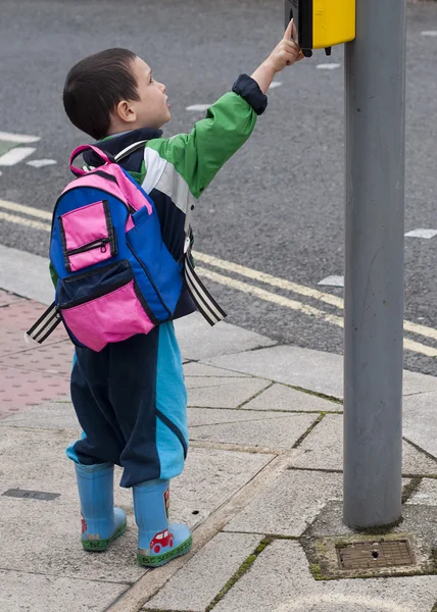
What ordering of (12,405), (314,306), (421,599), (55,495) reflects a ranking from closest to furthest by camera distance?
(421,599) < (55,495) < (12,405) < (314,306)

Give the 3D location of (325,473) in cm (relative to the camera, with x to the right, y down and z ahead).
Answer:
(36, 57, 782)

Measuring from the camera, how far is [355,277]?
22.0 ft

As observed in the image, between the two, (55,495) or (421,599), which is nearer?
(421,599)

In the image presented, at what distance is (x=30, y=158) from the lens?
17.6 meters

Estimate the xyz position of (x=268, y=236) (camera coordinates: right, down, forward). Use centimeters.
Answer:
(30, -42, 1397)

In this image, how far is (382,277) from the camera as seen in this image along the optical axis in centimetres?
665

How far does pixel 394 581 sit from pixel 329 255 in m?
6.92

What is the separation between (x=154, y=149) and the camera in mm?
6359

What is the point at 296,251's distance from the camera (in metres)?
13.4

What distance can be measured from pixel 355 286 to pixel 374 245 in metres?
0.17

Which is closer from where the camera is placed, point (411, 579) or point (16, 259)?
point (411, 579)

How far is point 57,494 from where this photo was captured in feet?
25.5

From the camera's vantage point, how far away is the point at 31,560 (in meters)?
6.91

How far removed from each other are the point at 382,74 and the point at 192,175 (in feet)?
1.97

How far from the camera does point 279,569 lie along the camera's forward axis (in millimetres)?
6547

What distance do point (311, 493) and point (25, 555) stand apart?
1059 millimetres

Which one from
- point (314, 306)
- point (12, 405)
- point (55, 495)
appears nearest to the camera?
point (55, 495)

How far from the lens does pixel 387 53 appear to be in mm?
6391

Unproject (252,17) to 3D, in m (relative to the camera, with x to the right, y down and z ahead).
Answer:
(0.40, -3.37, 27.09)

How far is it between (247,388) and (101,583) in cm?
313

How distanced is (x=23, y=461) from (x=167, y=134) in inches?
394
